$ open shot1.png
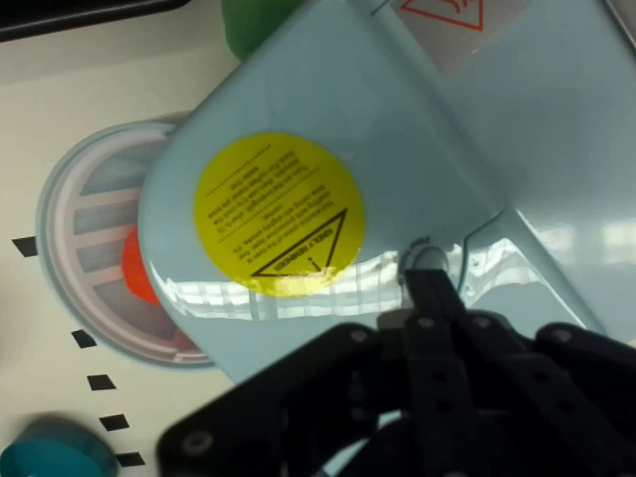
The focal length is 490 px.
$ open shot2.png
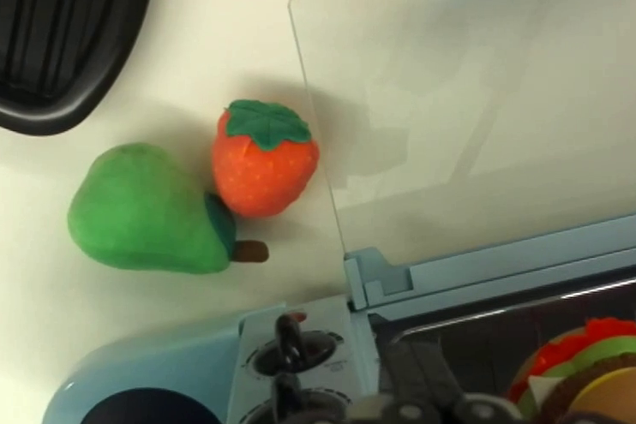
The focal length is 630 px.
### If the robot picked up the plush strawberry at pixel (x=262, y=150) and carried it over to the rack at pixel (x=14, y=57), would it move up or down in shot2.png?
up

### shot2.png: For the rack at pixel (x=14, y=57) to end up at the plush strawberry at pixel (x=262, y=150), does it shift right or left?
right

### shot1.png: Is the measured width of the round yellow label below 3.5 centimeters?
no

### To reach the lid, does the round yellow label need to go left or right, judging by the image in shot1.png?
left

